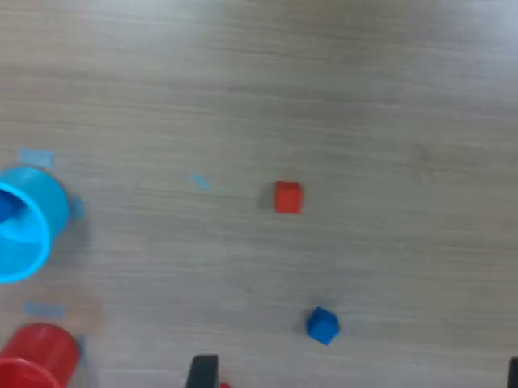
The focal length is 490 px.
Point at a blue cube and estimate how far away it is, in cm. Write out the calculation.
Location: (322, 326)
Edge pixels: (308, 316), (338, 334)
Span in pixels = sqrt((338 - 308)^2 + (334 - 316)^2) = 35 px
Real span ≈ 3.8 cm
Distance from the camera = focal length * real span / span in pixels = 490 * 3.8 / 35 = 53.2 cm
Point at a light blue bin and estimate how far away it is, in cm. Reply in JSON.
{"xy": [28, 222], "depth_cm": 50.4}
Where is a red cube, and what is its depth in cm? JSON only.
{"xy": [288, 198], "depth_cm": 47.7}
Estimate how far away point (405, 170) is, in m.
0.50
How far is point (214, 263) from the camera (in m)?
0.53
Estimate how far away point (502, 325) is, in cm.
56.3
